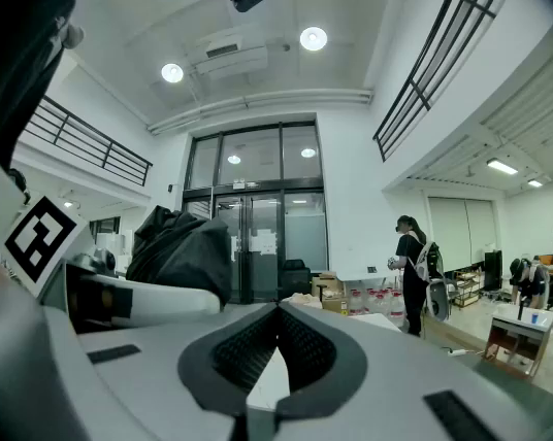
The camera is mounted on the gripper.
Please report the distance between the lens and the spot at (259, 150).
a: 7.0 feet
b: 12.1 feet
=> b: 12.1 feet
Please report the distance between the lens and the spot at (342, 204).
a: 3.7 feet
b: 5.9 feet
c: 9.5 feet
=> c: 9.5 feet
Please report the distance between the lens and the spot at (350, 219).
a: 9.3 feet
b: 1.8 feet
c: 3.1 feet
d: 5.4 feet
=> a: 9.3 feet
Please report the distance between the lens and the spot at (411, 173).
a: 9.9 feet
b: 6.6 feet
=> b: 6.6 feet
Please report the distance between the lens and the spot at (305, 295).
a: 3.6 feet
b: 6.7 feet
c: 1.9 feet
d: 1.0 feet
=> b: 6.7 feet
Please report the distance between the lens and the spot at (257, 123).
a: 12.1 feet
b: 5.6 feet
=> a: 12.1 feet
